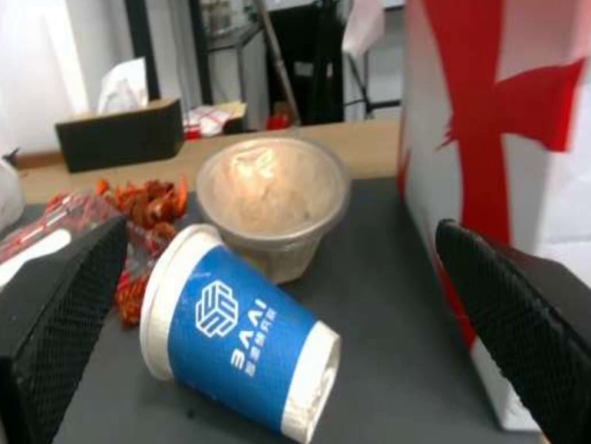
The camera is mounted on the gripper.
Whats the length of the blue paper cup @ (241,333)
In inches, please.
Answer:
5.3 in
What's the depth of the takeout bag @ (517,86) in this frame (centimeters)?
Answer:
17.4 cm
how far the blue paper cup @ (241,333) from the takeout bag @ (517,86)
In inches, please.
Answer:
6.9 in
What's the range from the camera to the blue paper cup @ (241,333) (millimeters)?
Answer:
234 mm
